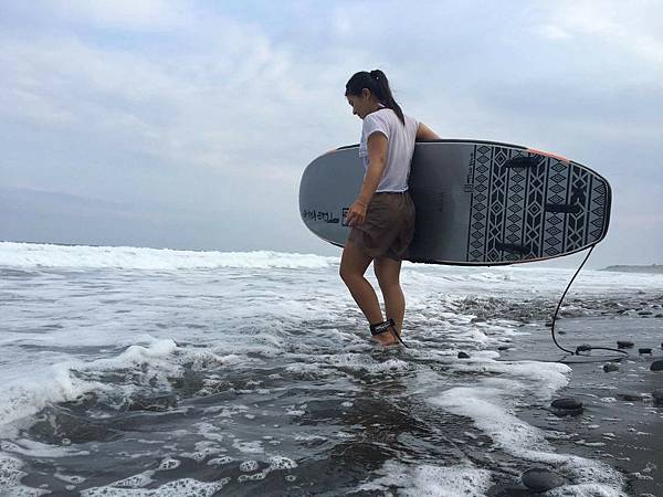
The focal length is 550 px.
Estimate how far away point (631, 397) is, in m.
2.34
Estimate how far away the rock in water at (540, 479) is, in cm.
141.6
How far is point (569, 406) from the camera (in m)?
2.12
